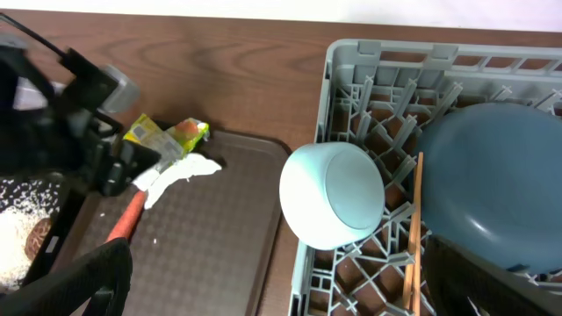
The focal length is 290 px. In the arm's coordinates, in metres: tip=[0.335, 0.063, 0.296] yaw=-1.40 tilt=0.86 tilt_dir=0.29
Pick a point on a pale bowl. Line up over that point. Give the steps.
Pale bowl: pixel (333, 194)
Where the gripper would land: (308, 278)
Offset right in the picture ≈ 0.030 m
Offset up in the picture ≈ 0.071 m
Picture right, in the arm's axes = (cos(yaw), sin(yaw)) = (cos(-1.40), sin(-1.40)) = (0.170, -0.985)
Picture up, in the arm's axes = (-sin(yaw), cos(yaw)) = (0.985, 0.170)
Move = offset right · picture right + offset up · picture up = 0.030 · (0.170, -0.985) + 0.071 · (0.985, 0.170) = (0.075, -0.017) m
Goal = tip + move = (0.335, 0.063) + (0.075, -0.017) = (0.410, 0.046) m
Length of the move = √(0.075² + (-0.017)²) = 0.077 m
Lined up to begin with (within 0.02 m)? 0.077 ≥ 0.02, so no
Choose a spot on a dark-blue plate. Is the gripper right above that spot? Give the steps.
Dark-blue plate: pixel (497, 188)
Where the gripper would land: (308, 278)
Offset right in the picture ≈ 0.198 m
Offset up in the picture ≈ 0.085 m
Picture right, in the arm's axes = (cos(yaw), sin(yaw)) = (cos(-1.40), sin(-1.40)) = (0.170, -0.985)
Picture up, in the arm's axes = (-sin(yaw), cos(yaw)) = (0.985, 0.170)
Move = offset right · picture right + offset up · picture up = 0.198 · (0.170, -0.985) + 0.085 · (0.985, 0.170) = (0.117, -0.181) m
Goal = tip + move = (0.335, 0.063) + (0.117, -0.181) = (0.452, -0.118) m
Length of the move = √(0.117² + (-0.181)²) = 0.216 m
Lined up (within 0.02 m)? 0.216 ≥ 0.02, so no
